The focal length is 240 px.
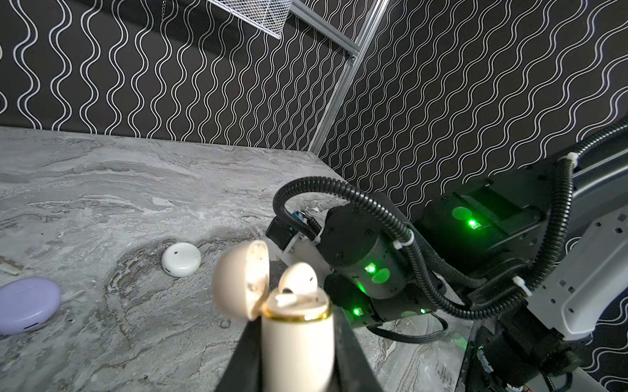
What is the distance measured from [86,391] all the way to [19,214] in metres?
0.23

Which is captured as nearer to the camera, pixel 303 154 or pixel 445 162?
pixel 445 162

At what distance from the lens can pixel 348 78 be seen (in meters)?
0.93

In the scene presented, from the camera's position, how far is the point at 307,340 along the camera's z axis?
0.07m

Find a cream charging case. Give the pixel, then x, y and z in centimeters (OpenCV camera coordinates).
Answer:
[298,352], at (-0.4, 3.9, 6.4)

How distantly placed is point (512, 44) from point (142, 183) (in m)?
0.91

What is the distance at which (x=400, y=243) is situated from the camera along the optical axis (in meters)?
0.17

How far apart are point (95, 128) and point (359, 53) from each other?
0.85 metres

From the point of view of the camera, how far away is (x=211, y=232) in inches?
15.88

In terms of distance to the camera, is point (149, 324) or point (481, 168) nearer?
point (149, 324)

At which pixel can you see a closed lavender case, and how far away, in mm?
[20,305], 206 mm

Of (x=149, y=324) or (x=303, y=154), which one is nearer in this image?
(x=149, y=324)

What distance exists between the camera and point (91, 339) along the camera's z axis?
0.743ft

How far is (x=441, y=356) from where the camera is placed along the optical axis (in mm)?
427

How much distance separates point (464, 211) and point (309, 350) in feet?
0.68

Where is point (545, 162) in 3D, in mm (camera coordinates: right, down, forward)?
(200, -28, 217)

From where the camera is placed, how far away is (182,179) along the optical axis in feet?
1.56

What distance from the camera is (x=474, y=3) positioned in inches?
26.38

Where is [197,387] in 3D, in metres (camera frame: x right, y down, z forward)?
(-0.118, 0.179, 0.239)

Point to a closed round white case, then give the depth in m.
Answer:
[181,259], 0.315 m
